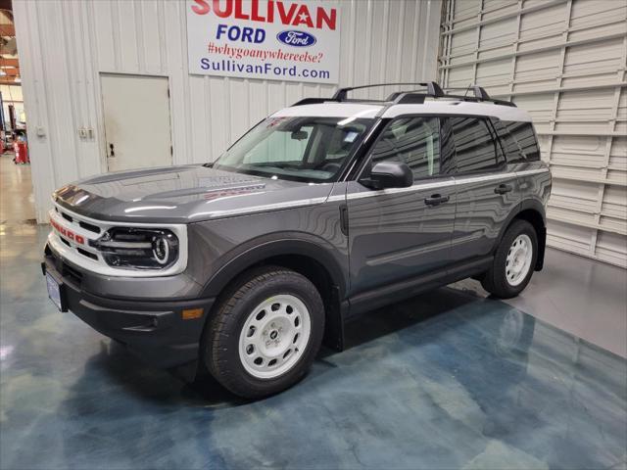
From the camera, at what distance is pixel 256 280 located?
7.74ft

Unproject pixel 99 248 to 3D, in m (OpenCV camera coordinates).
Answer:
(-1.04, 0.06, 2.17)

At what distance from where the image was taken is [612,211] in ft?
19.2

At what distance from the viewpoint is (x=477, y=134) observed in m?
3.59

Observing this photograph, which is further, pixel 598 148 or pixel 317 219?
pixel 598 148

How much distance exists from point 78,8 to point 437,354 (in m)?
6.64

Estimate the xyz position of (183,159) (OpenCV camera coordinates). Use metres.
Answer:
(-2.15, -1.26, 7.38)

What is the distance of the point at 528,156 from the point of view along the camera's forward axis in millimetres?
4062

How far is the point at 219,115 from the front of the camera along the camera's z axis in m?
7.45

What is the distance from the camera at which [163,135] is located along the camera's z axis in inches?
284

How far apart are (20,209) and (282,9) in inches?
230

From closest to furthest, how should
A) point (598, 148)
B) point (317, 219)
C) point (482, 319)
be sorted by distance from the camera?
1. point (317, 219)
2. point (482, 319)
3. point (598, 148)

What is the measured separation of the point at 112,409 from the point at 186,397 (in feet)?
1.28

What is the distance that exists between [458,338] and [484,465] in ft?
4.53

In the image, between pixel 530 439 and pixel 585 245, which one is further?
pixel 585 245

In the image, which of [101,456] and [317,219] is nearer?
[101,456]

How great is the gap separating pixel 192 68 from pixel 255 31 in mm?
1238

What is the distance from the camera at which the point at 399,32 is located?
852cm

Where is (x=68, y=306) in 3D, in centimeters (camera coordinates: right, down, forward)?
(-129, 38, 234)

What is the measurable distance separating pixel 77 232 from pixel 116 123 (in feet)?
17.3

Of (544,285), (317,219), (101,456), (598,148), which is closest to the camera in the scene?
(101,456)

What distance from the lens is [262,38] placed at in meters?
7.46

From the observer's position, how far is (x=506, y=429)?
7.70 feet
